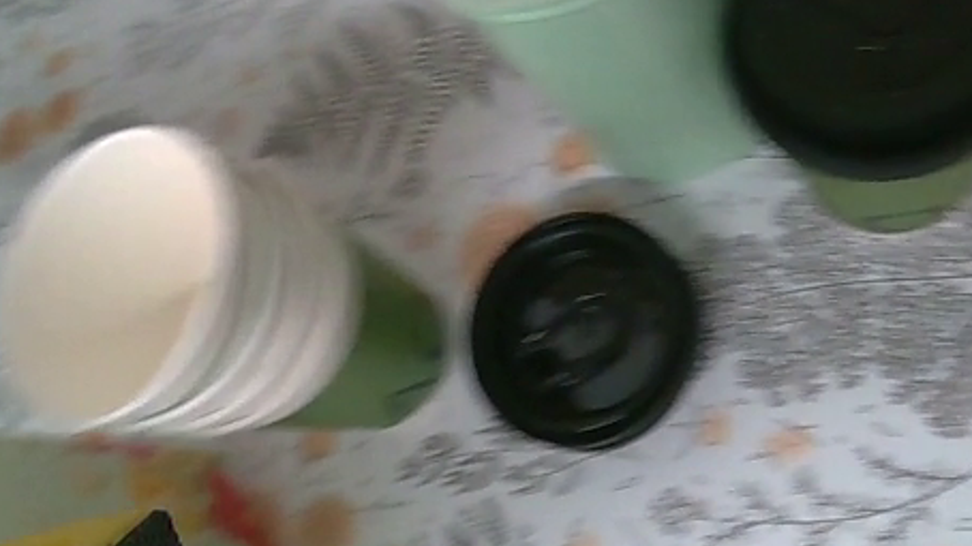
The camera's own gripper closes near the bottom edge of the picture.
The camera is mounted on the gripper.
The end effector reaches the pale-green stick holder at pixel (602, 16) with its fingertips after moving 0.00 m right, 0.03 m up and 0.17 m forward.
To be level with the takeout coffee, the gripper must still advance 0.14 m.
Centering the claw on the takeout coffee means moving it 0.08 m right and 0.03 m up.
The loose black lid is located 0.23 m from the end effector's fingertips.
